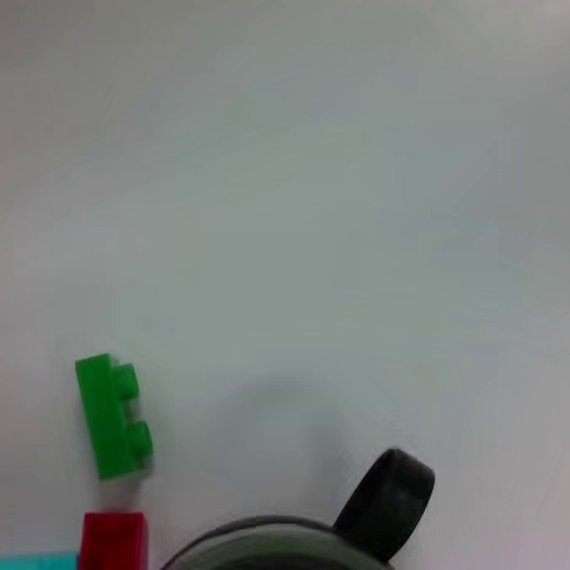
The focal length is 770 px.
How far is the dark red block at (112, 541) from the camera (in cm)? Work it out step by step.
Actual size ≈ 1.6 cm
Opposite edges: (82, 541), (146, 541)
Apparent size = 146 - 82 = 64 px
Distance = focal length * actual size / apparent size = 770 * 1.6 / 64 = 19.2 cm
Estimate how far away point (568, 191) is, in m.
0.222
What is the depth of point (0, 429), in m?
0.217
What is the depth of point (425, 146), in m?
0.227
